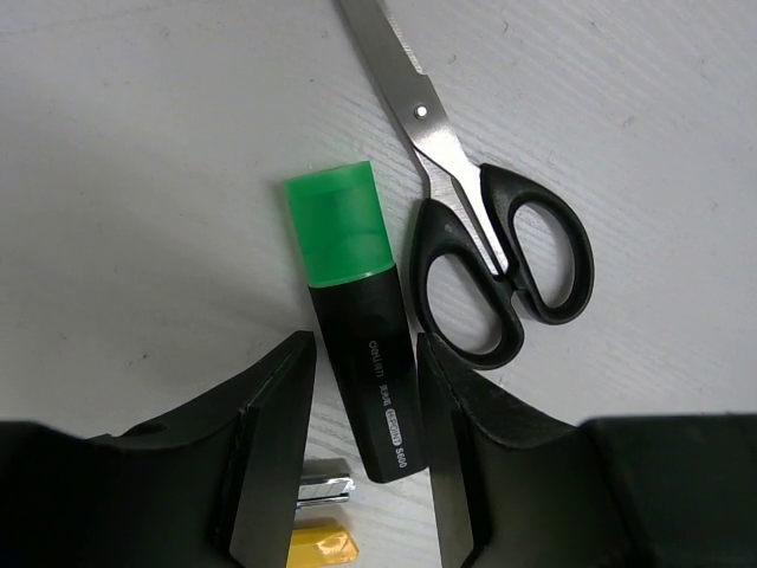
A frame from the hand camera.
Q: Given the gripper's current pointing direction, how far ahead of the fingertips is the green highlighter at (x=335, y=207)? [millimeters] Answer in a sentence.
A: Along the tool axis, the green highlighter at (x=335, y=207) sits beyond the tool tip by 19 millimetres.
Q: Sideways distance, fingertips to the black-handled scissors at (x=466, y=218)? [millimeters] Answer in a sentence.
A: Seen from the wrist camera, the black-handled scissors at (x=466, y=218) is offset from the fingertips by 33 millimetres to the right.
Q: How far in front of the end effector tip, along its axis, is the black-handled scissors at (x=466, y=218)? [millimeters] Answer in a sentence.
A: Along where the gripper points, the separation between its tips and the black-handled scissors at (x=466, y=218) is 29 millimetres.
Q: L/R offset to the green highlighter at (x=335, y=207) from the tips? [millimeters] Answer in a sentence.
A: Taken left-right from the claw, the green highlighter at (x=335, y=207) is located 7 millimetres to the left.
